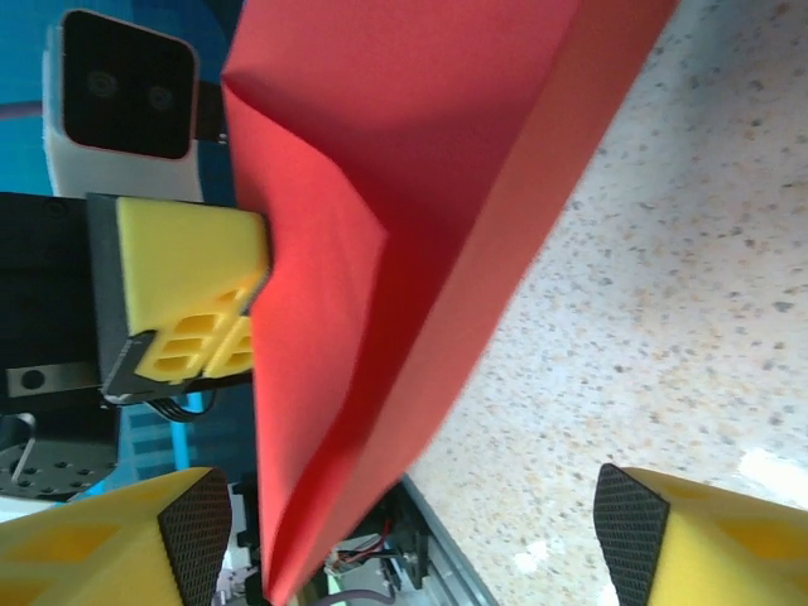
The camera is separated from the red paper @ (417,190) by nine centimetres.
For a straight-on approach to the red paper @ (417,190), shift the end effector zero centimetres to the right and five centimetres up.
